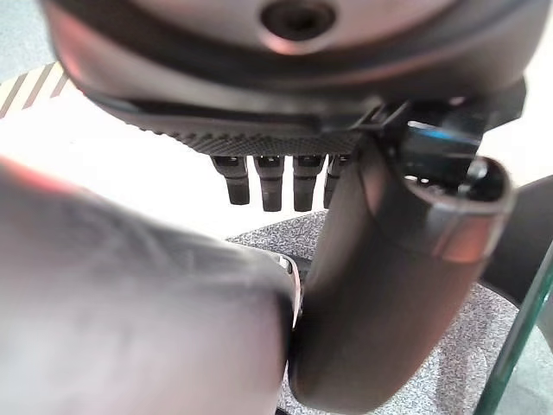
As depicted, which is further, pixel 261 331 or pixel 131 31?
pixel 261 331

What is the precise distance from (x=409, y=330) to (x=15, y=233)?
90 mm

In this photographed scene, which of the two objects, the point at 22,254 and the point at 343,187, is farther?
the point at 343,187

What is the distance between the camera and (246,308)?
0.251 feet

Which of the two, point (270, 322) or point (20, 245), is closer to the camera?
point (20, 245)

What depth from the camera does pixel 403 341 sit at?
0.234ft

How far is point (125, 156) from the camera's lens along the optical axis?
1.777 ft

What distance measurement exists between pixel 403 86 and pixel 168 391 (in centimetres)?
8.1

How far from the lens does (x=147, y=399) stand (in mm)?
54

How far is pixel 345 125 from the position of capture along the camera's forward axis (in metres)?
0.06

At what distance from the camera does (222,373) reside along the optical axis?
6.9 centimetres

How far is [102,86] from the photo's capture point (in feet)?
0.19

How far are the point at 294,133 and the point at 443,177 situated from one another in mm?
37

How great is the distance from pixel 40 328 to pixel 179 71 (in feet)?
0.18

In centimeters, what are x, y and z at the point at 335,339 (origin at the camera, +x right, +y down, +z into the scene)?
(1.4, 3.6, 7.9)

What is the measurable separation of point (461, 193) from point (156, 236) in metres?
0.08

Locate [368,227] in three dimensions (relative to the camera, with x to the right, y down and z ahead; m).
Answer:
(0.018, 0.002, 0.061)

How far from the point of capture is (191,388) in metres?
0.06

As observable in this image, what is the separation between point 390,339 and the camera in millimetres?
71

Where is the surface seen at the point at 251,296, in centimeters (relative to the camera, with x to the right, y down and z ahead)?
(-1.2, 2.3, 7.9)

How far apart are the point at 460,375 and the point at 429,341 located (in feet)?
1.99
